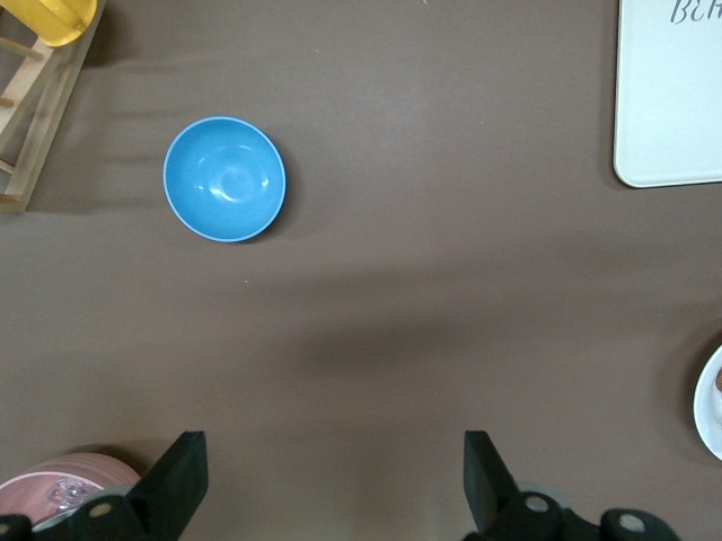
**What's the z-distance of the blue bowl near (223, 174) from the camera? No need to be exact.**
51 centimeters.

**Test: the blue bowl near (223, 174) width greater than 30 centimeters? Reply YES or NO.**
NO.

